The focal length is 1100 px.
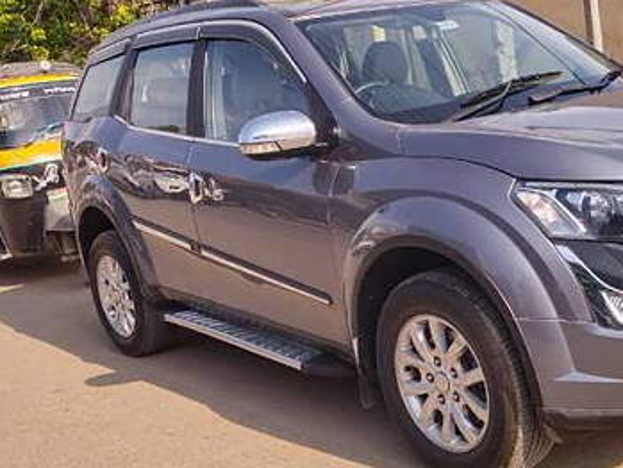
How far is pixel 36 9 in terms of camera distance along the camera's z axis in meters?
19.2

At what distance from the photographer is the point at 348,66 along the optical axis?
447 cm

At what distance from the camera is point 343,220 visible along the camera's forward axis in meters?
4.17

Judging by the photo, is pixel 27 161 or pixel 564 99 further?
pixel 27 161

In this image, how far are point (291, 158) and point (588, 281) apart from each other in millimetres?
1512

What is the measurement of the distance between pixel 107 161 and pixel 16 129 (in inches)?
164

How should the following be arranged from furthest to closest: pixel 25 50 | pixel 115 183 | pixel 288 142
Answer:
pixel 25 50
pixel 115 183
pixel 288 142

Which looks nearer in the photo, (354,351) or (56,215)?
(354,351)

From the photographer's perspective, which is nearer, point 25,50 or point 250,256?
point 250,256

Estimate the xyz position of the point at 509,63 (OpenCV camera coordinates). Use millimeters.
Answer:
(840, -722, 4664)

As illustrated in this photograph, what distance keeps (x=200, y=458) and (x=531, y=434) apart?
162 cm

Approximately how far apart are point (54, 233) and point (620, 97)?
21.0 ft

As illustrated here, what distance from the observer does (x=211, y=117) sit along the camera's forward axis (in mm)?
5163

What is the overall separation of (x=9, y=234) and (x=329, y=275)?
6078 millimetres

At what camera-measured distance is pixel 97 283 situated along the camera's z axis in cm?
667

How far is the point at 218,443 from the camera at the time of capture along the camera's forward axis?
4.81m

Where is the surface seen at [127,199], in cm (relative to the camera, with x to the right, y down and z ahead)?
(-99, -19, 594)

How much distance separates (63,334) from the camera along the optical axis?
7550 millimetres

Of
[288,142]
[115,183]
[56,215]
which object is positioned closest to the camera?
[288,142]

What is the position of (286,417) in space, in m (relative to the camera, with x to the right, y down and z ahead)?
(-0.11, 0.83, 4.99)

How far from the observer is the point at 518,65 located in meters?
4.68

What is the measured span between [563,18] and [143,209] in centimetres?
1160

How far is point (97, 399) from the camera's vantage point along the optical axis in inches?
229
